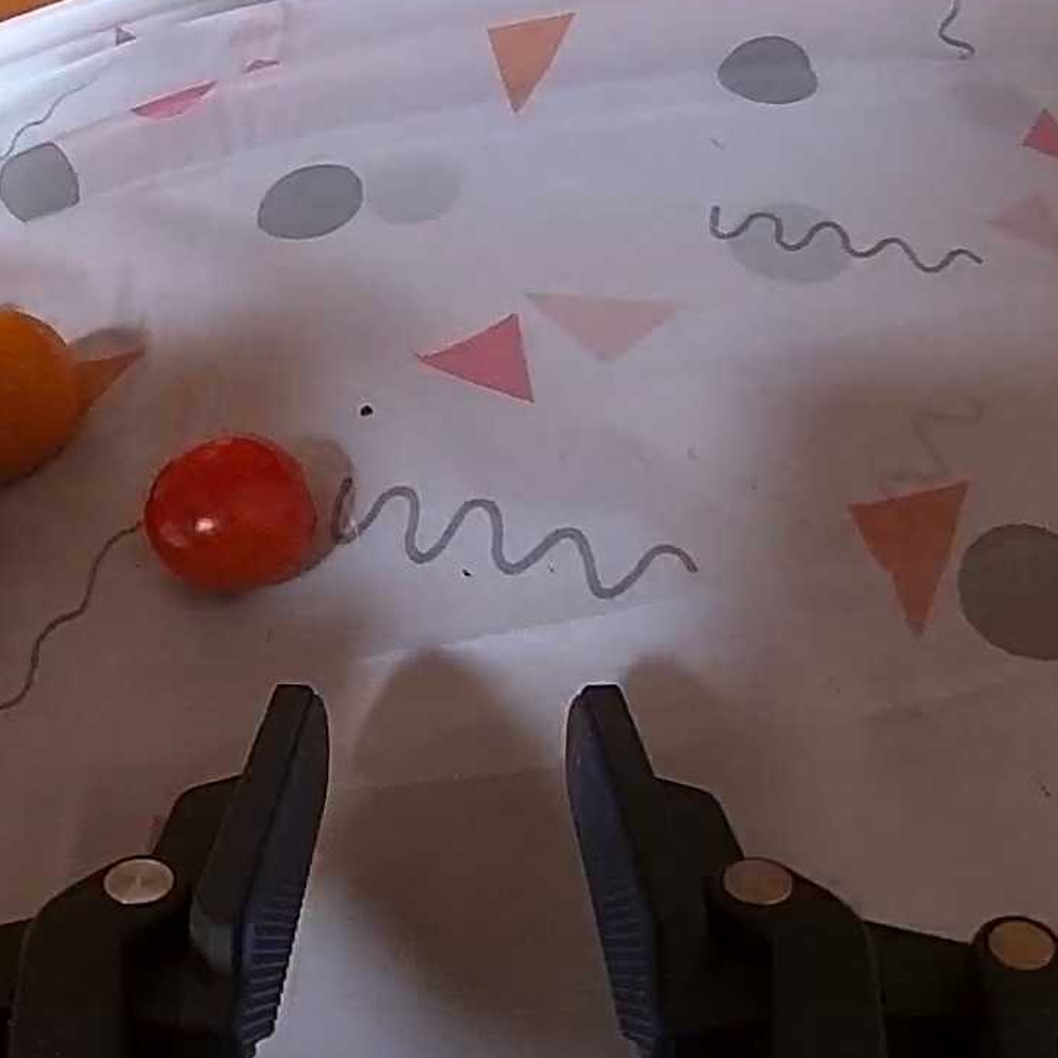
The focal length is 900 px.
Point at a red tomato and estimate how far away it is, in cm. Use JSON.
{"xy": [232, 520], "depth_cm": 15.3}
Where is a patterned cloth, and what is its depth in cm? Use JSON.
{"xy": [1005, 355], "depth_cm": 16.5}
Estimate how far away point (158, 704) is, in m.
0.151
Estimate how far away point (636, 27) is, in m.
0.235
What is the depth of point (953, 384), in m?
0.164
